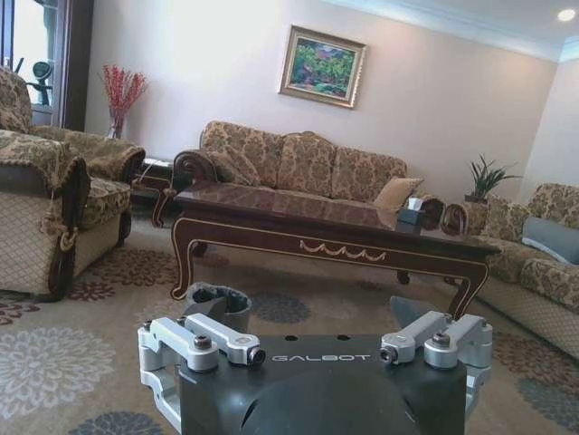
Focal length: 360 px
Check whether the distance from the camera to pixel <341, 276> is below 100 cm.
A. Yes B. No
B
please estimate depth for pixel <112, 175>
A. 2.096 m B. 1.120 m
A
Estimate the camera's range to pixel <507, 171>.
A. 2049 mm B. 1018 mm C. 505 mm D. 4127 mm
D
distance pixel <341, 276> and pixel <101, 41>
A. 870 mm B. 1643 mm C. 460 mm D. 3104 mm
D
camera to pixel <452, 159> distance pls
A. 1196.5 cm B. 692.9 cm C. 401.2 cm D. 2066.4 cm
C
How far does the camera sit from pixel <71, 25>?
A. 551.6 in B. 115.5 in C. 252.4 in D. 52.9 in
B
